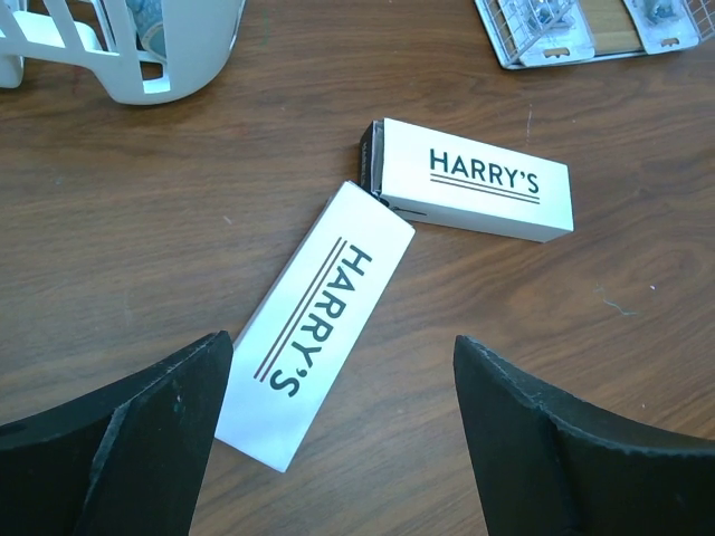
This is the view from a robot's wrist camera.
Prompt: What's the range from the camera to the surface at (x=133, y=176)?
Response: 26.0 cm

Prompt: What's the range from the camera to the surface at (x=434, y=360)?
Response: 30.9 cm

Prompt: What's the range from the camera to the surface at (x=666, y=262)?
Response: 42.3 cm

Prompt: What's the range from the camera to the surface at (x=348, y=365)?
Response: 28.5 cm

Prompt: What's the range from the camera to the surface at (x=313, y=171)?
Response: 30.4 cm

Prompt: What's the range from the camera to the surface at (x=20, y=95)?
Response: 24.6 cm

